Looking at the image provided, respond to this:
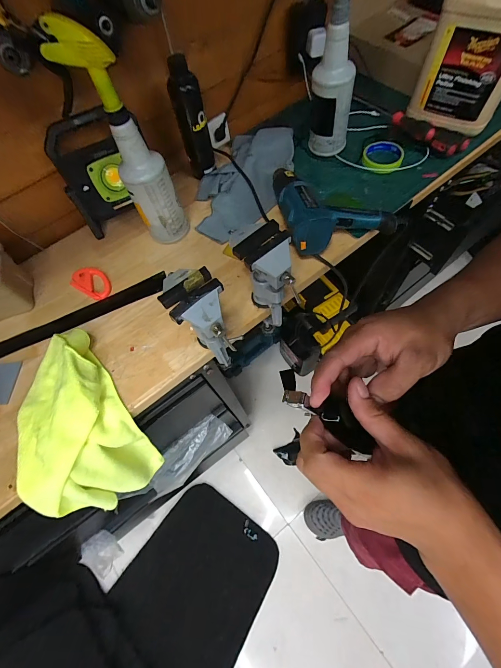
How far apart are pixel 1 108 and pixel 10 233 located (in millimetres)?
233

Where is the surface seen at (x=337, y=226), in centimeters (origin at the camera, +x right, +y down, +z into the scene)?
(17.0, -20.8, 57.6)

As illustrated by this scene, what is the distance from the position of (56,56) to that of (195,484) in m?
1.208

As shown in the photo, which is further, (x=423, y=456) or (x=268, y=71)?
(x=268, y=71)

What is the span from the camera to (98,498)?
520mm

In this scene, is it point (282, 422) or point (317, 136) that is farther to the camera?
point (282, 422)

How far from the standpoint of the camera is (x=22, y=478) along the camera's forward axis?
1.449ft

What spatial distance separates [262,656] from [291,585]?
19.9 centimetres

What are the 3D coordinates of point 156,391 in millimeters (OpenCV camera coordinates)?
(-160, 98, 503)

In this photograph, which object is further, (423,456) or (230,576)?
(230,576)

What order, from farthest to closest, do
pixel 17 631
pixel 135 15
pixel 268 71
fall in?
pixel 17 631 > pixel 268 71 > pixel 135 15

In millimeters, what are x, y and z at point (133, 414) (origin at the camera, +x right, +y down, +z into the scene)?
(-194, 134, 493)

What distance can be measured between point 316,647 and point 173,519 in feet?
1.968

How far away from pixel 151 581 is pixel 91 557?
1.056 feet

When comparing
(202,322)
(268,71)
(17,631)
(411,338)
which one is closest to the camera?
(411,338)

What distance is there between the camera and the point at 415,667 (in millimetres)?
883

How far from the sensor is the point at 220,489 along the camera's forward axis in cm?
114.0

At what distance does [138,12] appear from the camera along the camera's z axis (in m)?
0.488

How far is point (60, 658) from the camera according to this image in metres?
0.911

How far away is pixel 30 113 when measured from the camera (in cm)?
54.4

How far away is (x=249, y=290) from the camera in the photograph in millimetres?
556

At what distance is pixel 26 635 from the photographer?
926 mm

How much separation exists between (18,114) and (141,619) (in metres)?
1.407
